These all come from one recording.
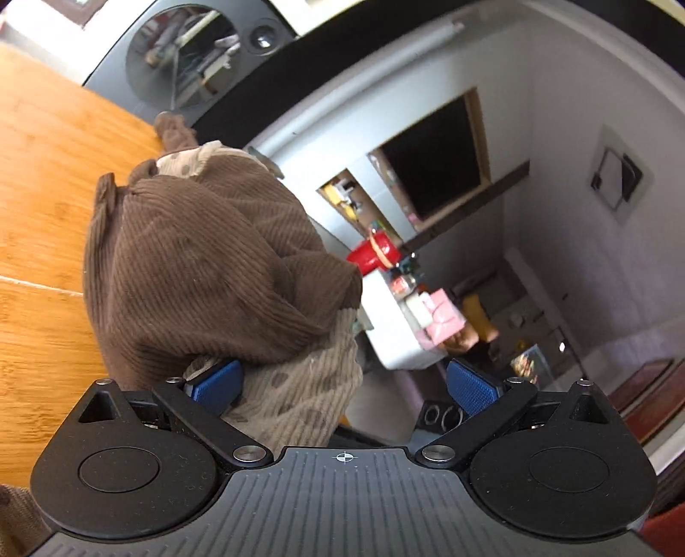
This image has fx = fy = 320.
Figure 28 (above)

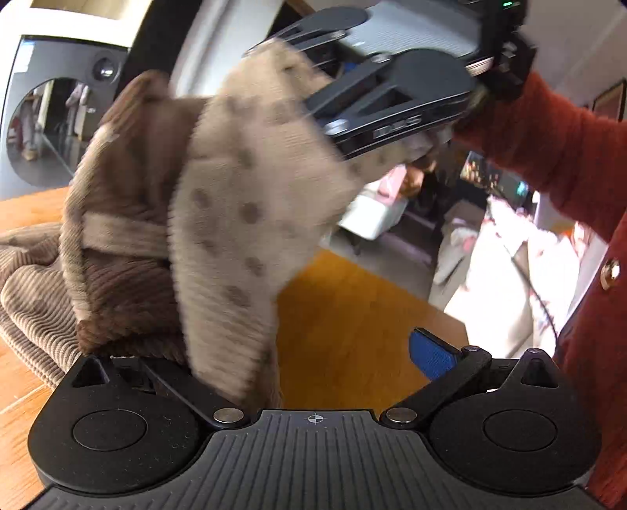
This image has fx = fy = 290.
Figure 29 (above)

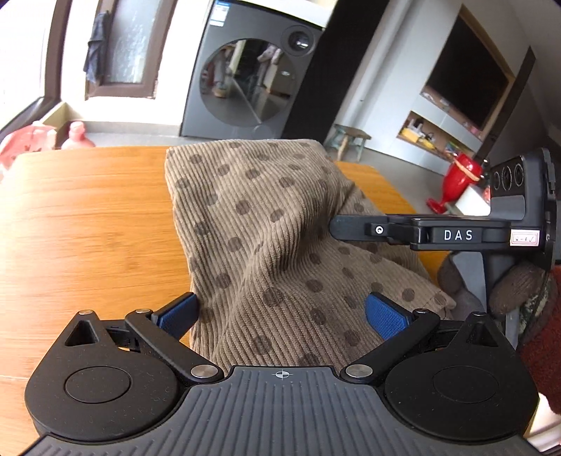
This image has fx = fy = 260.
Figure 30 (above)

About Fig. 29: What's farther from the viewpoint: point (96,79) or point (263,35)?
Point (263,35)

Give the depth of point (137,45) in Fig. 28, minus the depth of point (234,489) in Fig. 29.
2.7 ft

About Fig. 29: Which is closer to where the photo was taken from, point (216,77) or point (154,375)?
Point (154,375)

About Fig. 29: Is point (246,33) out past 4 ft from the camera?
Yes

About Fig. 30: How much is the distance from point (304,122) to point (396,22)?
Roughly 4.0 ft

